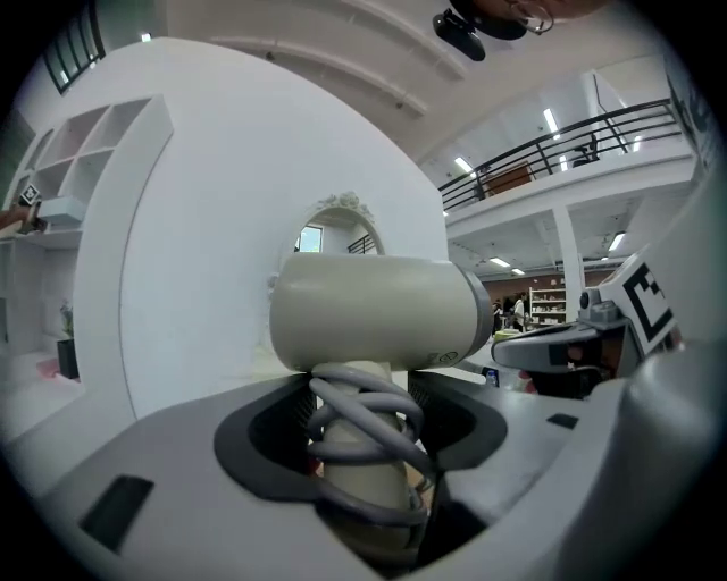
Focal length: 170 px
estimated depth of point <418, 174>: 113.7 centimeters
nearer the camera, the barrel at <381, 310> or point <267, 266>: the barrel at <381, 310>
d(point <412, 190>, the barrel at <381, 310>): 125.3 centimeters
point <495, 183>/point <468, 150> closer to camera: point <495, 183>
point <320, 283> camera depth: 9.3 centimeters
camera distance point <412, 190> minus point <318, 202>: 37.2 centimeters
real distance point <418, 174> to point <320, 283>: 145.0 centimeters
